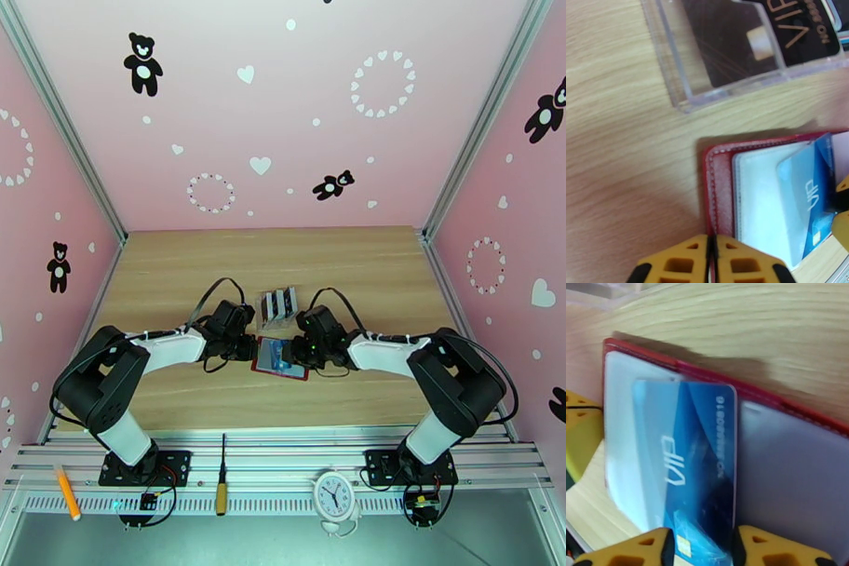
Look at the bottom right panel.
how should the end effector move to reach the blue credit card @ (691, 462), relative to itself
Measure in cm. Format: JSON Positive means left and down and forward.
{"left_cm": 0.5, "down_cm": -2.6, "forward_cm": 1.6}
